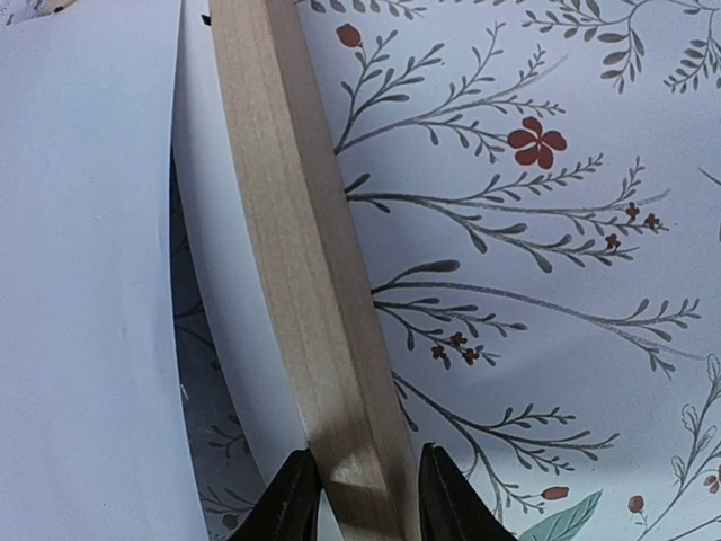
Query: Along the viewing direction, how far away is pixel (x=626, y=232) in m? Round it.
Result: 0.08
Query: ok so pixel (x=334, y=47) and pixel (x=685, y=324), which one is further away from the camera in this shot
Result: pixel (x=334, y=47)
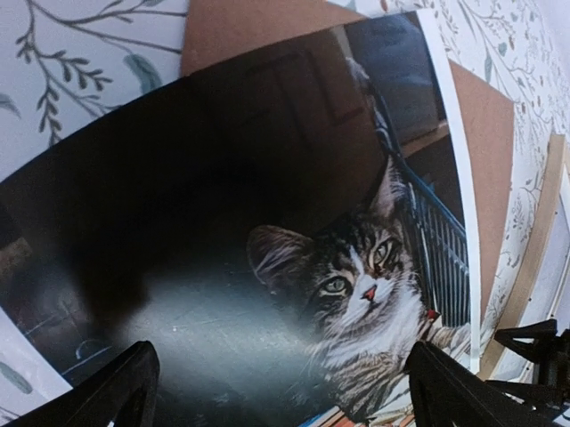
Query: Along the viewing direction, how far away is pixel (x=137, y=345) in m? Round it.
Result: 0.09
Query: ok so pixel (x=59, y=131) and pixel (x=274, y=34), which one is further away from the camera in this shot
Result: pixel (x=274, y=34)
